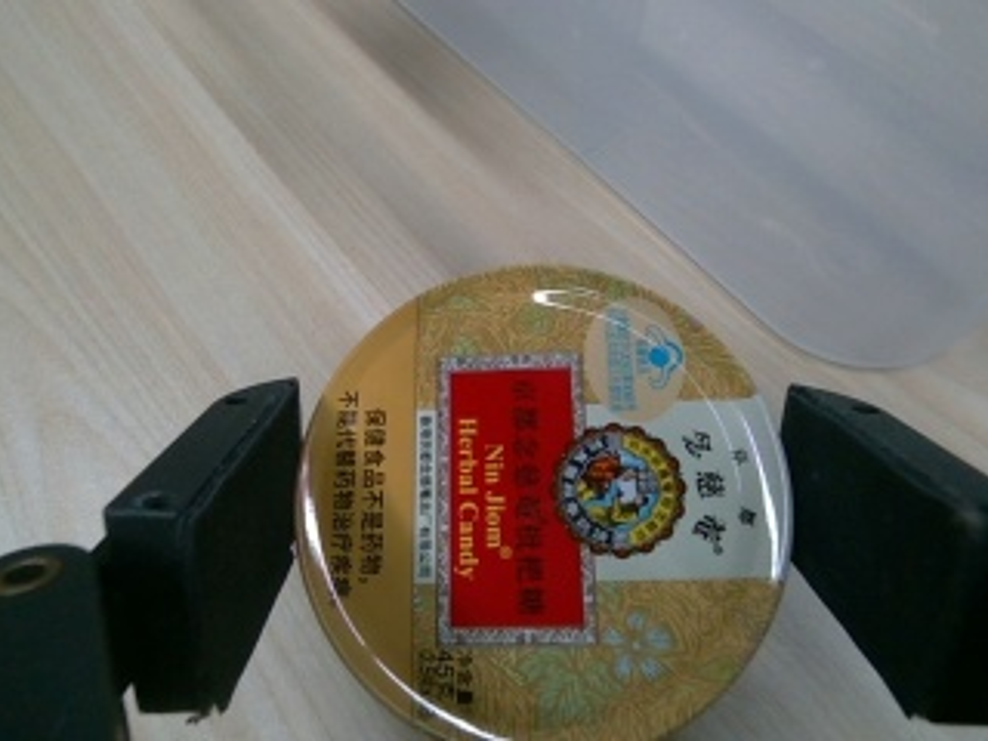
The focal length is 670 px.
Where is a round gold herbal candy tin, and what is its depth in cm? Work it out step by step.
Position in the image: (548, 495)
Opposite edges: (301, 501), (788, 501)
Apparent span = 788 - 301 = 487 px
True span: about 6.2 cm
Distance = focal length * true span / apparent span = 670 * 6.2 / 487 = 8.5 cm
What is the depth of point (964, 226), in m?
0.160
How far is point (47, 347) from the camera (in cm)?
16.0
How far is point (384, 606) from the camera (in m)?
0.082
